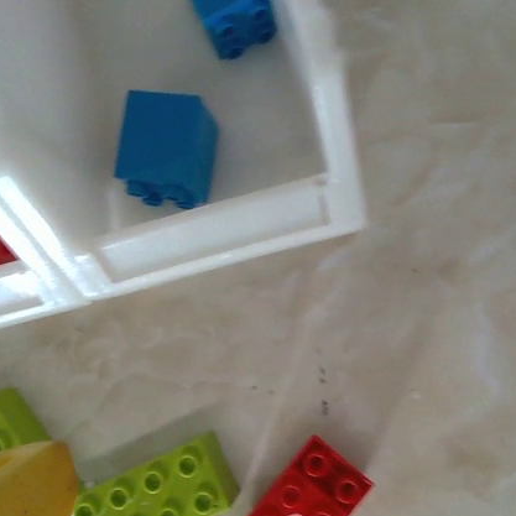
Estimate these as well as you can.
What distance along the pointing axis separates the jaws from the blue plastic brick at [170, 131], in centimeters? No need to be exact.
Roughly 14 cm.
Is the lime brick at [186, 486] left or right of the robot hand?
Left.
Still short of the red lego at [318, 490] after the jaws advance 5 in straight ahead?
No.
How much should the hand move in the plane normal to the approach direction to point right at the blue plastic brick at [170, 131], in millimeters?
59 mm to the left, then 41 mm up.
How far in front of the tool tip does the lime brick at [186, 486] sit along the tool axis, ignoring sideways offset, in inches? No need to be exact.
Roughly 3 in.
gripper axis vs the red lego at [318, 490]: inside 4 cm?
No.
